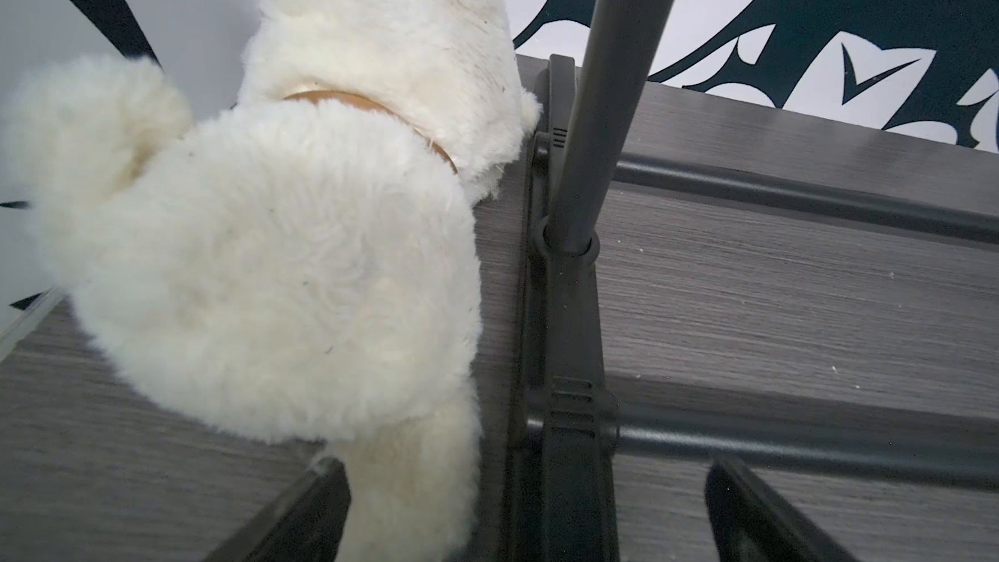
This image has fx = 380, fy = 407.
Along the approach vector, what's the offset from the TCP to the white plush toy? About 2.1 cm
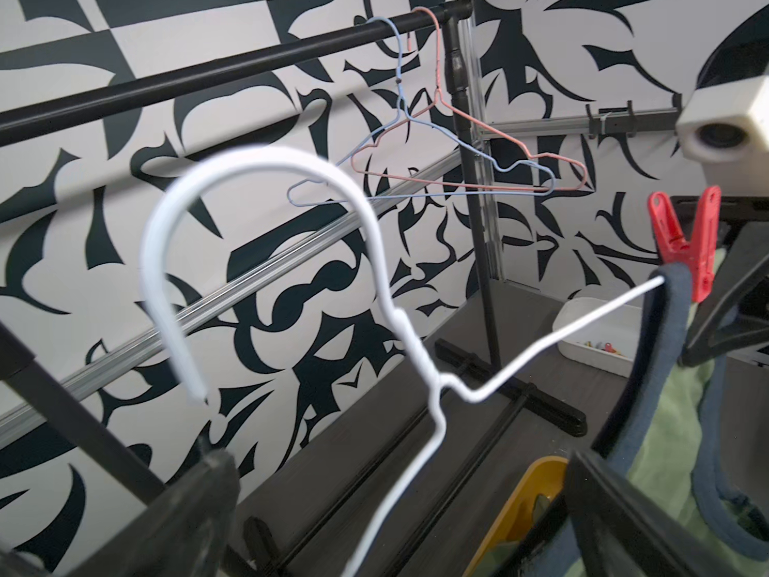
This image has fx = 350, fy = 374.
Along the approach vector, what's the offset from the TCP to the red clothespin at <693, 252>? About 9.7 cm
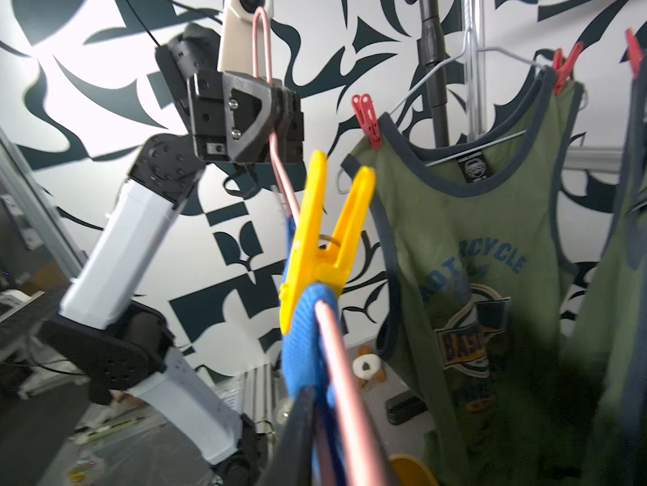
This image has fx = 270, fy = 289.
Along the approach vector, what's the offset from the TCP to the clothespin at <362, 102>? About 24.3 cm
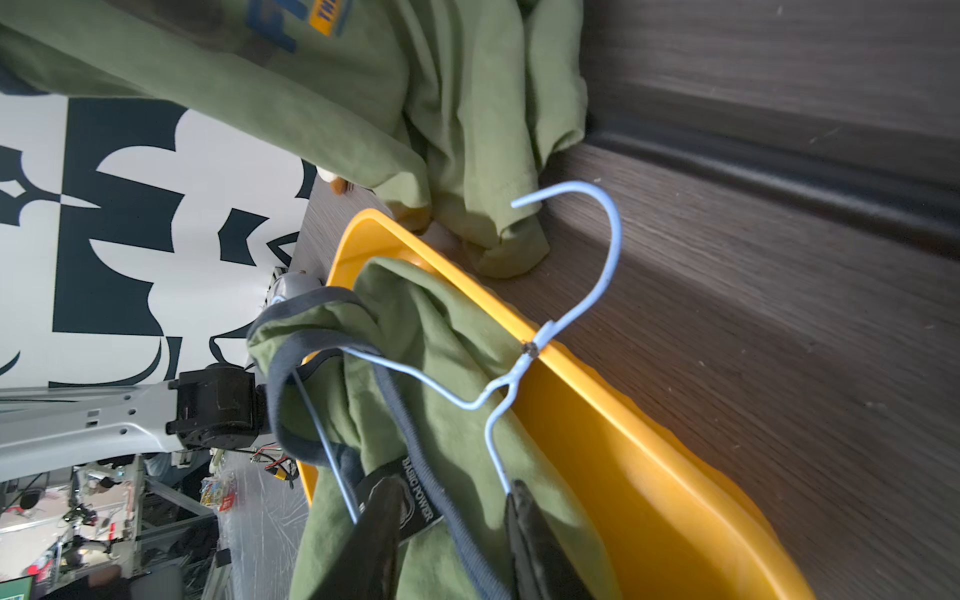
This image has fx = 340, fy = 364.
Along the approach vector, what's the offset from the TCP to the yellow tray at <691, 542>? About 3.0 cm
